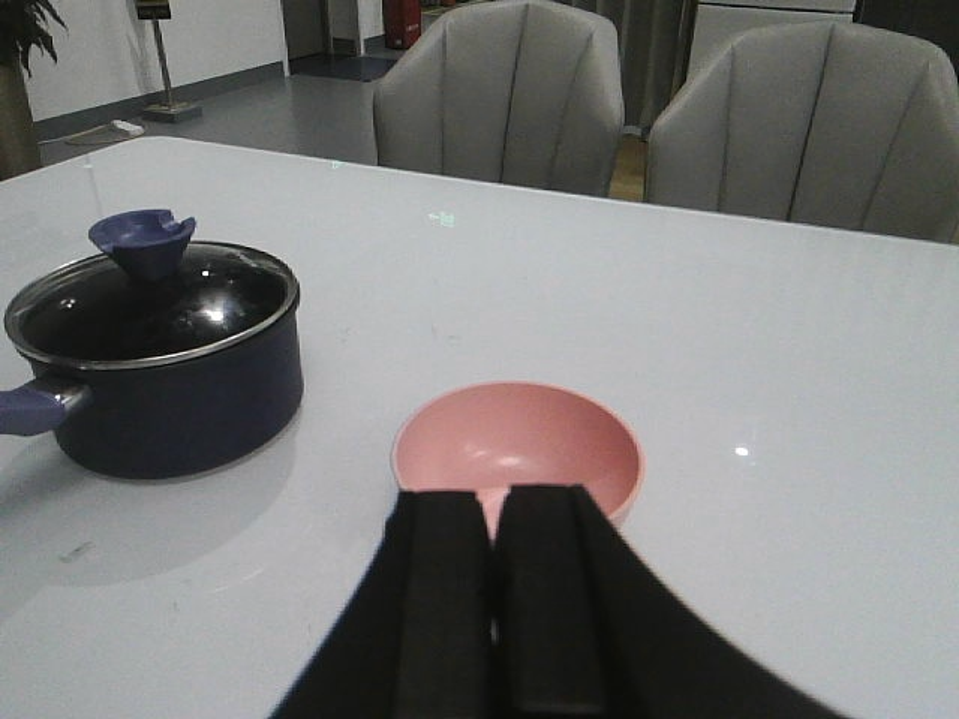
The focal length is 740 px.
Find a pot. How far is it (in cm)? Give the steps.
Position in the image: (158, 343)
Endpoints: (151, 210), (151, 477)
Size in pixels = 477 - 210 = 267 px
Actual size ~ 16.8 cm
Depth = focal length * actual size / size in pixels = 740 * 16.8 / 267 = 46.6 cm
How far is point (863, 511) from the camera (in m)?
0.447
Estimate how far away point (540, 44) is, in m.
1.340
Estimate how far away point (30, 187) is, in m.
0.916
